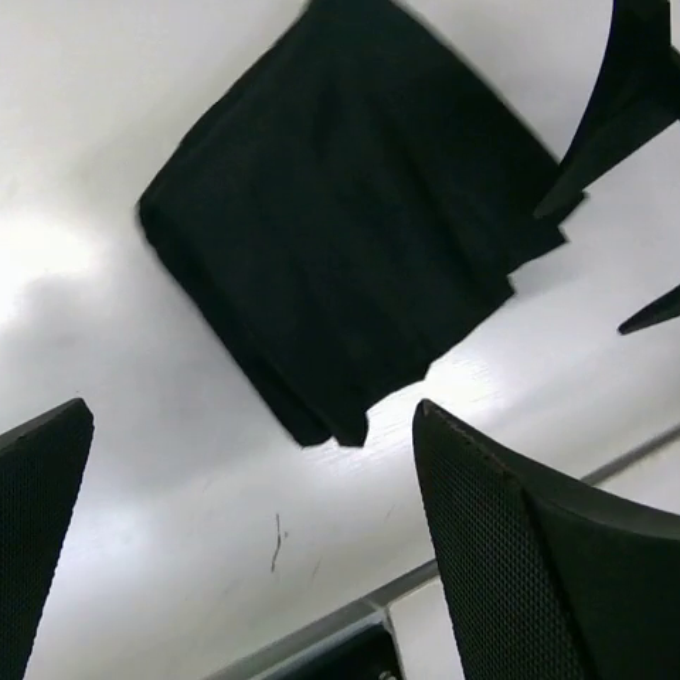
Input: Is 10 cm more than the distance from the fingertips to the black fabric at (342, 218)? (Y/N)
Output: N
